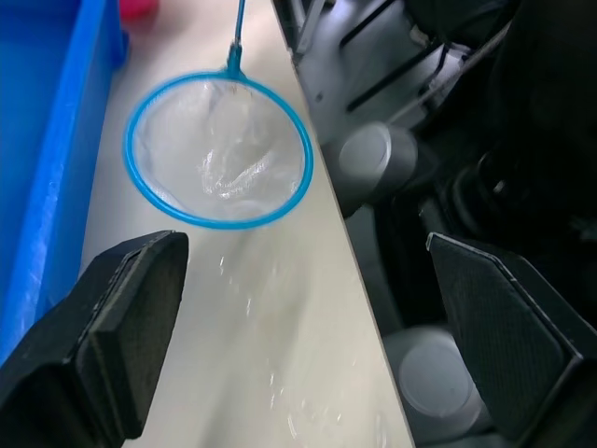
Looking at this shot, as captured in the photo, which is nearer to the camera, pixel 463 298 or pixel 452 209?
pixel 463 298

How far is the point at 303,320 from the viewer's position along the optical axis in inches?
8.72

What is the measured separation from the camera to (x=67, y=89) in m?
0.175

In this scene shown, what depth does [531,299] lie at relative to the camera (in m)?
0.064

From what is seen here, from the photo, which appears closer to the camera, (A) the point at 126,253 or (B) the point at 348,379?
(A) the point at 126,253

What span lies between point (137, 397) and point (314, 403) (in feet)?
0.497

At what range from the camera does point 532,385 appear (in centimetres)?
6.3

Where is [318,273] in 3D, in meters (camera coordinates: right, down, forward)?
(0.015, 0.032, 0.241)

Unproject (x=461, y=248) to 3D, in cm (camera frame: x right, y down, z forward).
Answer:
(4.0, 0.6, 8.7)

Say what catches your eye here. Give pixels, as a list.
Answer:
- hoop (218, 148)

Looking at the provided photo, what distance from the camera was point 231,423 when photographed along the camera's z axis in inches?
7.29

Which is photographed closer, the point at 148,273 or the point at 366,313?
the point at 148,273

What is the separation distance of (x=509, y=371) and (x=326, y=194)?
8.30 inches

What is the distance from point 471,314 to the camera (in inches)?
3.15

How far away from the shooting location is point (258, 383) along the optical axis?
0.198m

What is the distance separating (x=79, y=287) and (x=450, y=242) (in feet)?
0.275

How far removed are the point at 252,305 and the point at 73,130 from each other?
131 millimetres

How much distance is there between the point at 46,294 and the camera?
5.32 inches
